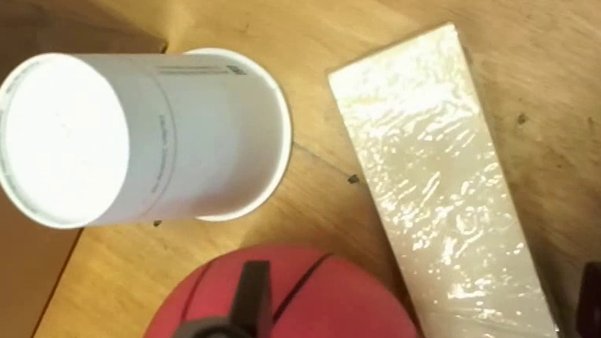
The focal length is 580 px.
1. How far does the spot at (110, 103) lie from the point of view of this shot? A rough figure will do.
About 0.19 metres from the camera.
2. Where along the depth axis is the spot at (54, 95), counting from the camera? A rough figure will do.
About 0.20 metres.
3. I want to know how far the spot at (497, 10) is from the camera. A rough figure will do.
Around 0.25 metres.
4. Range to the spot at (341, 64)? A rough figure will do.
It's 0.27 metres away.
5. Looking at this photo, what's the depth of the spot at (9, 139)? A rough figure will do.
I'd say 0.21 metres.
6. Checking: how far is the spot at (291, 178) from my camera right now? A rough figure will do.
It's 0.29 metres away.
